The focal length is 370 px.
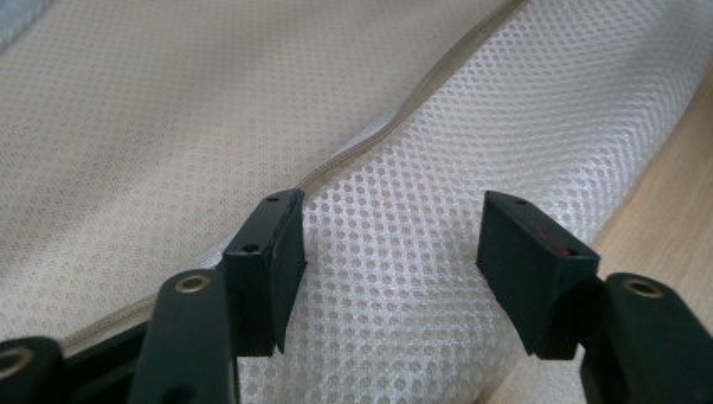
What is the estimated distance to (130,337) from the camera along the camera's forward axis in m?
0.062

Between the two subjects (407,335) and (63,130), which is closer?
(407,335)

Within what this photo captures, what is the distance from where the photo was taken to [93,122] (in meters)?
0.134

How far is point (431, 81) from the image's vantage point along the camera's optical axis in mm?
145

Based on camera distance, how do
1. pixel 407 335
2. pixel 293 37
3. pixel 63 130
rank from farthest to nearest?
pixel 293 37 → pixel 63 130 → pixel 407 335

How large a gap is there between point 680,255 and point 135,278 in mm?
166

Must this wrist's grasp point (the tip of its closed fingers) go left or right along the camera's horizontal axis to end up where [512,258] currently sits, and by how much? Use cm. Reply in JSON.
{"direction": "right", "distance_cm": 2.4}

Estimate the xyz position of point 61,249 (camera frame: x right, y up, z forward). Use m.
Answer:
(-0.089, -0.014, 0.109)

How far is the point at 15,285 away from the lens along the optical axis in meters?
0.102

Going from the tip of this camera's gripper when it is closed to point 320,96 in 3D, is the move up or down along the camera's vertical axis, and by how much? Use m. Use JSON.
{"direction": "up", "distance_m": 0.049}

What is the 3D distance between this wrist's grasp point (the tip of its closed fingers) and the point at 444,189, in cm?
2.3

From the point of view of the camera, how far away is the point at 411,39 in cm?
16.1

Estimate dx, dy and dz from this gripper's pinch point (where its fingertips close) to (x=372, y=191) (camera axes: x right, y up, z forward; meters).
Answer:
(-0.005, 0.011, 0.005)

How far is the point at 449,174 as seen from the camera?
124mm

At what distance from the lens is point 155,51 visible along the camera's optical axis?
15.2cm

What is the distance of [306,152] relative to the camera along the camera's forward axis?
12.9 cm

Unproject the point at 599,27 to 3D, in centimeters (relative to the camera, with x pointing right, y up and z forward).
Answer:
(10.5, 7.5, 15.6)

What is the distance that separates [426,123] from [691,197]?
0.096 metres

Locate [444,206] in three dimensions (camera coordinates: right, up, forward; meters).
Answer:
(0.028, -0.001, 0.115)

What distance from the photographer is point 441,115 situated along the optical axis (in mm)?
137

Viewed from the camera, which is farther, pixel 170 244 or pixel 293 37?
pixel 293 37

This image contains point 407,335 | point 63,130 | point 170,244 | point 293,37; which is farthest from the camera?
point 293,37

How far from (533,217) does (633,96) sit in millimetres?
100

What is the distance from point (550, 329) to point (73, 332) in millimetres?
105

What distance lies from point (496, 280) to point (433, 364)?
0.080 ft

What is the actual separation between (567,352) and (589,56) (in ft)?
0.432

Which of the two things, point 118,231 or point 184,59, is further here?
point 184,59
